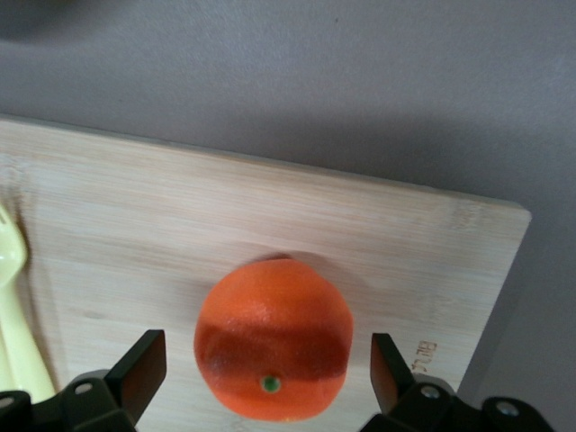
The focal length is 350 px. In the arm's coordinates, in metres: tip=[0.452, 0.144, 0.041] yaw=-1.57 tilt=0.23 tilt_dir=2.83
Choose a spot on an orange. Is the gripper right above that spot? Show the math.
Orange: pixel (272, 338)
Spot straight below the gripper: (268, 351)
Offset right in the picture ≈ 0.004 m
Offset up in the picture ≈ 0.019 m
Picture right, in the arm's axes = (cos(yaw), sin(yaw)) = (cos(-1.57), sin(-1.57)) = (0.001, -1.000)
Picture up, in the arm's axes = (-sin(yaw), cos(yaw)) = (1.000, 0.001)
Move = offset right × picture right + offset up × picture up = 0.004 × (0.001, -1.000) + 0.019 × (1.000, 0.001) = (0.019, -0.004) m
Target = tip + move = (0.452, 0.144) + (0.019, -0.004) = (0.471, 0.140) m
Distance to move = √(0.019² + (-0.004)²) = 0.019 m
Lined up (within 0.02 m)? 0.019 < 0.02, so yes
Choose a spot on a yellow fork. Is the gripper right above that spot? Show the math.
Yellow fork: pixel (10, 298)
Spot straight below the gripper: (268, 351)
Offset right in the picture ≈ -0.155 m
Offset up in the picture ≈ 0.008 m
Picture right, in the arm's axes = (cos(yaw), sin(yaw)) = (cos(-1.57), sin(-1.57)) = (0.001, -1.000)
Picture up, in the arm's axes = (-sin(yaw), cos(yaw)) = (1.000, 0.001)
Move = offset right × picture right + offset up × picture up = -0.155 × (0.001, -1.000) + 0.008 × (1.000, 0.001) = (0.008, 0.155) m
Target = tip + move = (0.452, 0.144) + (0.008, 0.155) = (0.460, 0.299) m
Distance to move = √(0.008² + 0.155²) = 0.155 m
Lined up (within 0.02 m)? 0.155 ≥ 0.02, so no
